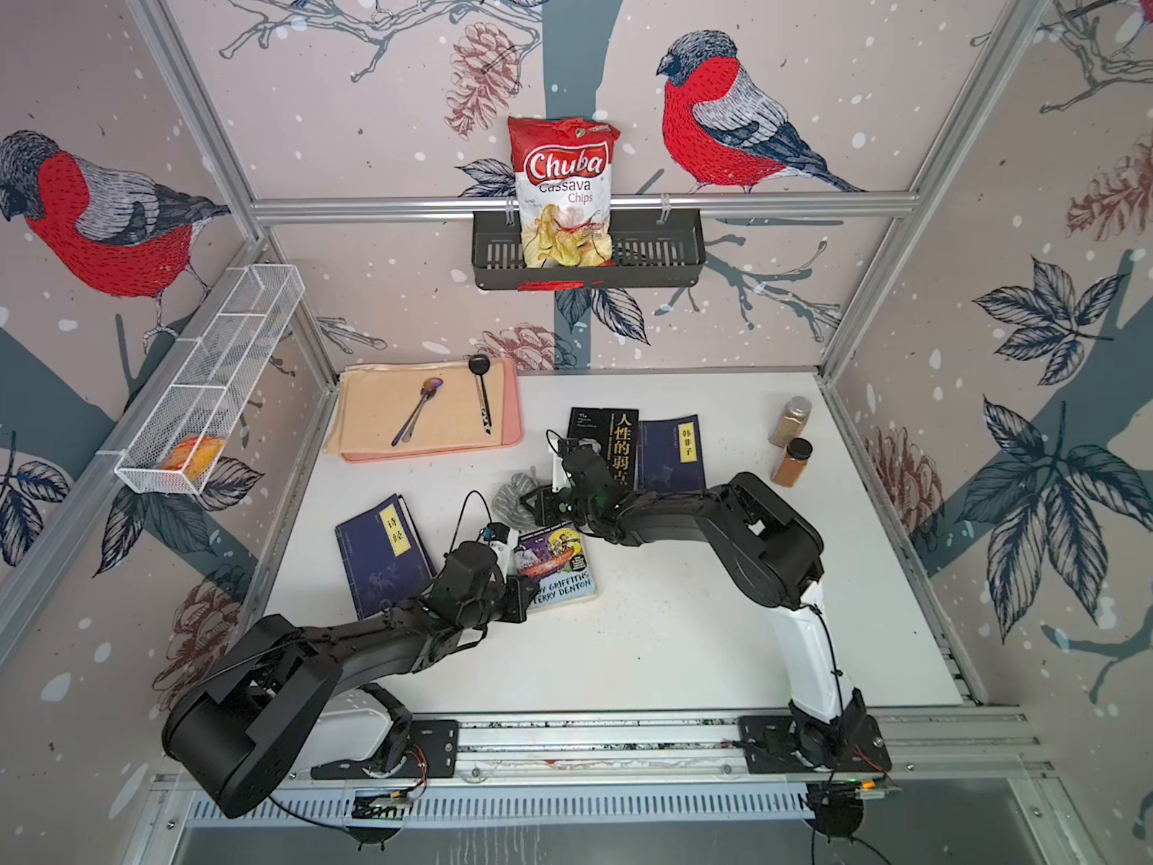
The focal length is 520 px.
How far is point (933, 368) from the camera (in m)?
0.94
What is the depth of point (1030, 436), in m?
0.75
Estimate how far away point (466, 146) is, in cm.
89.9
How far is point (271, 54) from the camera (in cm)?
78.5
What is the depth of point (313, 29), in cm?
75.9
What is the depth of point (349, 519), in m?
0.97
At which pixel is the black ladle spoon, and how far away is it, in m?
(479, 365), 1.244 m
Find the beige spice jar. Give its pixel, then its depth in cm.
(790, 421), 103.4 cm
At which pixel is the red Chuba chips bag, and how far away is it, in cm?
(562, 167), 83.0 cm
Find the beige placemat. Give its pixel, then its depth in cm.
(409, 406), 116.4 cm
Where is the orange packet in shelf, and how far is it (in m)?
(198, 459), 0.677 m
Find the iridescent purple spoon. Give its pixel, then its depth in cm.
(430, 385), 120.4 cm
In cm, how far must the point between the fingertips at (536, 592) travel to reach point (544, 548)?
7.9
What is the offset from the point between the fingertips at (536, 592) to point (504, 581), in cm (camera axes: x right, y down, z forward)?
-4.5, -4.5, -8.5
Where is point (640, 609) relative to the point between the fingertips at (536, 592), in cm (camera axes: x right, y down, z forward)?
17.6, 3.0, 0.3
